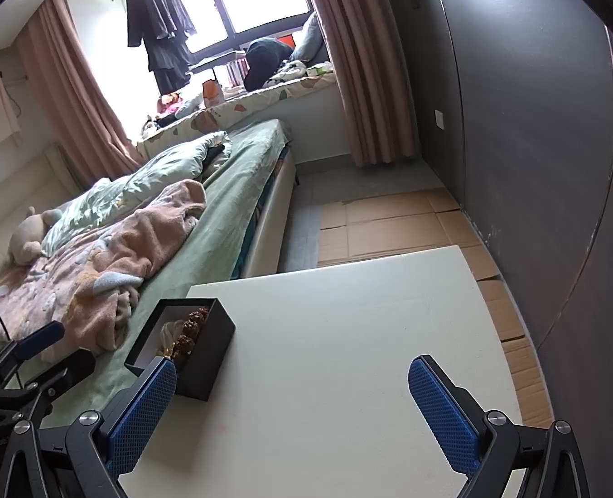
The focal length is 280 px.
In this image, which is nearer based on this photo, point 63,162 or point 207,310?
point 207,310

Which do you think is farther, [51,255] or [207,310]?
[51,255]

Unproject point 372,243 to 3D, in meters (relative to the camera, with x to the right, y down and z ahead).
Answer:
(0.269, -0.026, 1.126)

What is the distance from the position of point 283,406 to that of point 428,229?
1031mm

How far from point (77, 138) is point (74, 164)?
243 millimetres

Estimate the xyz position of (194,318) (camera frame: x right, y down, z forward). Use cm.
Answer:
(-12.4, 7.5, 28.5)

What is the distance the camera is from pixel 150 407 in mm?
74

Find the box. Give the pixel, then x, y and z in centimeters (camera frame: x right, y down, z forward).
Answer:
(196, 352), at (-11.9, 11.1, 27.1)

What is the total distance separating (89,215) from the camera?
97.8cm

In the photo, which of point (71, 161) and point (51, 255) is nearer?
point (51, 255)

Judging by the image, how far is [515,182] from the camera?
0.628 m

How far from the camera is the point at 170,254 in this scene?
554mm

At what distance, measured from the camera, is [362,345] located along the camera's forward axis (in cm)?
28.7

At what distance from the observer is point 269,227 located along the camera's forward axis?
976 millimetres

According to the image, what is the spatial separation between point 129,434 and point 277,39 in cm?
262.8

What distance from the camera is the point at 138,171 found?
104.8 cm

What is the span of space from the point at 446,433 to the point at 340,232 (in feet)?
3.875

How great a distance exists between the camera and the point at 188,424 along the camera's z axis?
250 mm
